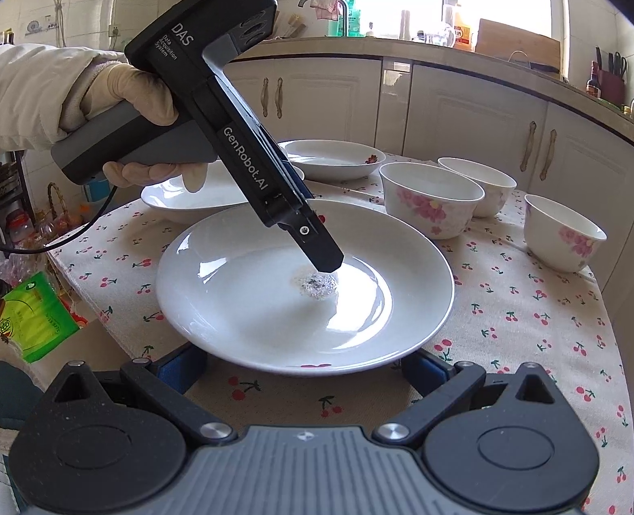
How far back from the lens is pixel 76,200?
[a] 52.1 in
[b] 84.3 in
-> a
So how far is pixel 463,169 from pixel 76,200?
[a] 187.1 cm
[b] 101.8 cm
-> a
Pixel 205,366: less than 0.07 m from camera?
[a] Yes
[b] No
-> b
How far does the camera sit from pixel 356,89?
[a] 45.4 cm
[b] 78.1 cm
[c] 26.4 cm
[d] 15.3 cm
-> b
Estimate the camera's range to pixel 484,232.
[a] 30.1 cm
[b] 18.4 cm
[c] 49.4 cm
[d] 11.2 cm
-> a
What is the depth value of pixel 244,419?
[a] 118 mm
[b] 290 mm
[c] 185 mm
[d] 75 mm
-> a
